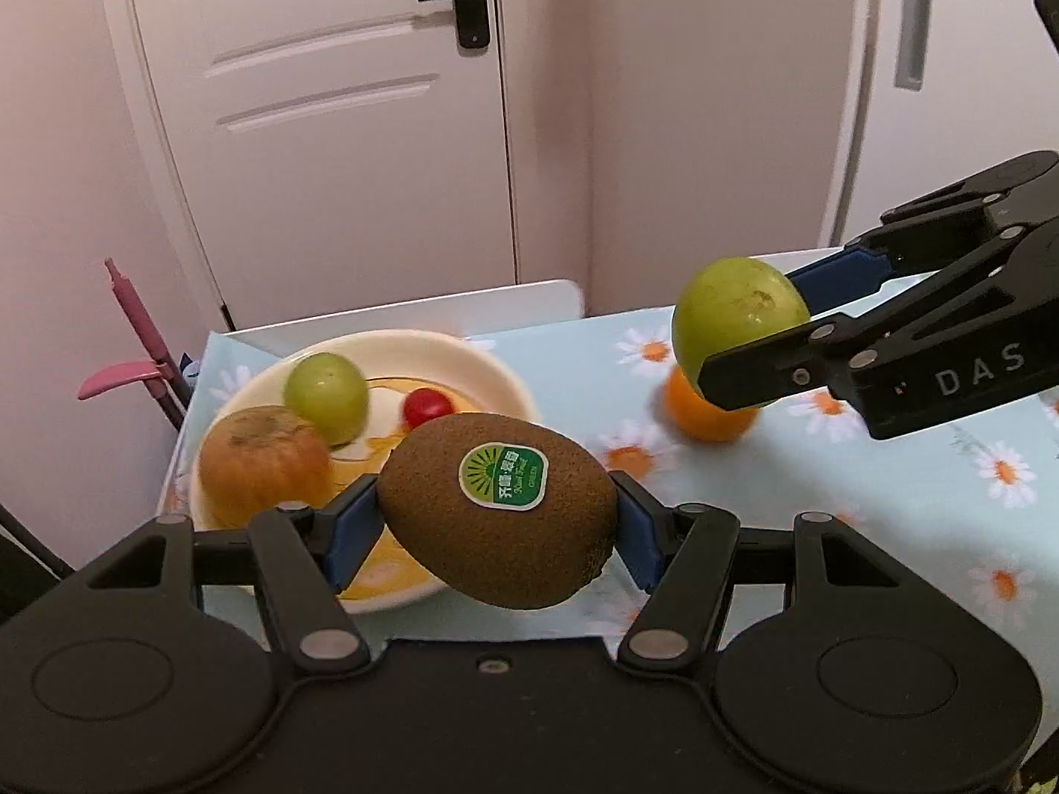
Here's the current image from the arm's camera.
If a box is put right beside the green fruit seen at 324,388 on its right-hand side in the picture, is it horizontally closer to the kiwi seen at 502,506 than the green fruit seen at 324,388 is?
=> Yes
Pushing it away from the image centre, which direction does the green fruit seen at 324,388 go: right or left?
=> Left
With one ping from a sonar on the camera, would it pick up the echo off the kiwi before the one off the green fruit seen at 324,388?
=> Yes
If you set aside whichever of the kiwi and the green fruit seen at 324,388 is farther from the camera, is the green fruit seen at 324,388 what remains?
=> No
